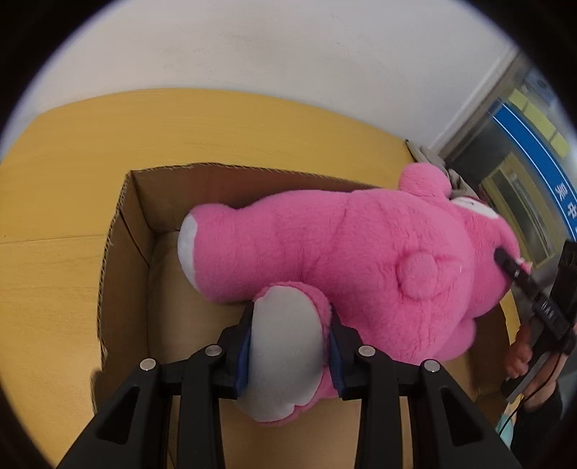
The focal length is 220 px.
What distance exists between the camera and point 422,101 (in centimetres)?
50.5

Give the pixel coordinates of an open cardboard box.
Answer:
(124,253)

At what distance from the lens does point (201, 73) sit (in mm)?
333

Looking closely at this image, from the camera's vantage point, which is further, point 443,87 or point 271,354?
point 443,87

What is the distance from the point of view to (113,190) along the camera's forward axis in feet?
0.771

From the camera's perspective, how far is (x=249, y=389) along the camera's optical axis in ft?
0.279

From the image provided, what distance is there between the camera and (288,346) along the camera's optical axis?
0.298 ft

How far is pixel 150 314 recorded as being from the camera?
17.6 cm

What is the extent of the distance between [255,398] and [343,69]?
0.612 metres

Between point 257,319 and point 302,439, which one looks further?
point 302,439

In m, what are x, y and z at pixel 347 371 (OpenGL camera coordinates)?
(0.021, -0.044, -0.071)

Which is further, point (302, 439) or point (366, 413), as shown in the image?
point (302, 439)

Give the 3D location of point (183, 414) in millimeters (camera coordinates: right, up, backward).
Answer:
(-30, -47, -45)

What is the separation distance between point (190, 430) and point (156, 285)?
18.1 cm

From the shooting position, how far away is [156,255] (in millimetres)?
201

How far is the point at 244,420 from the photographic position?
0.530ft

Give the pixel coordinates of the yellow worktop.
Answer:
(72,152)

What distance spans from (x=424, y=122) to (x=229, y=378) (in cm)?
87.6

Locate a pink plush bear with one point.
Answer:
(343, 249)

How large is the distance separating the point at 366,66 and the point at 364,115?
168 mm
